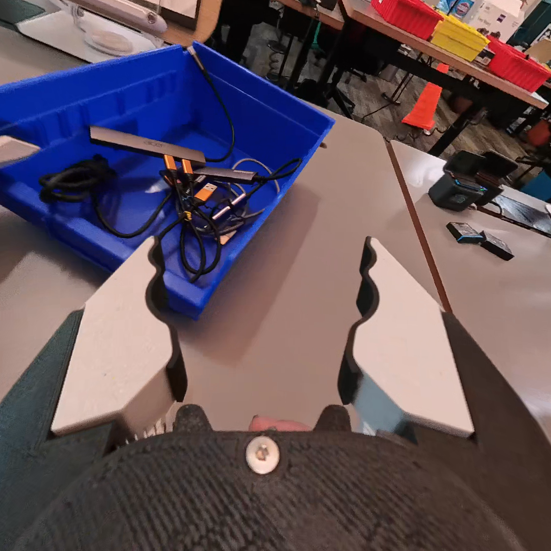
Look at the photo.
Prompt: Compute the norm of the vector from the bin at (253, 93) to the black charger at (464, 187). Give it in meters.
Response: That's roughly 0.418 meters.

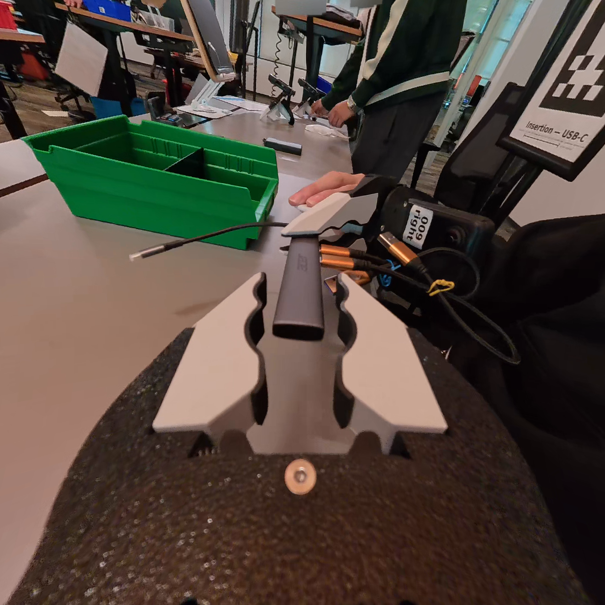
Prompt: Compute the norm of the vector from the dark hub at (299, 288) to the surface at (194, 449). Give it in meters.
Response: That's roughly 0.090 meters.

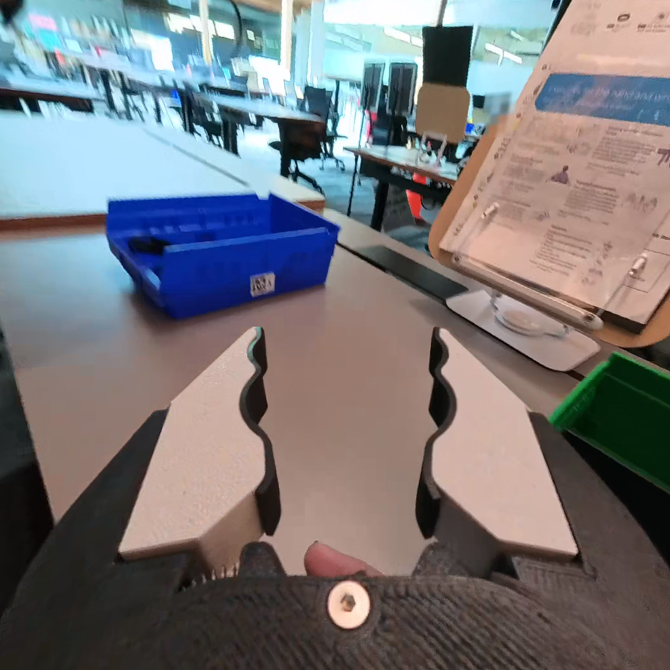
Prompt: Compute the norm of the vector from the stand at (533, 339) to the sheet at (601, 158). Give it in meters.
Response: That's roughly 0.258 meters.

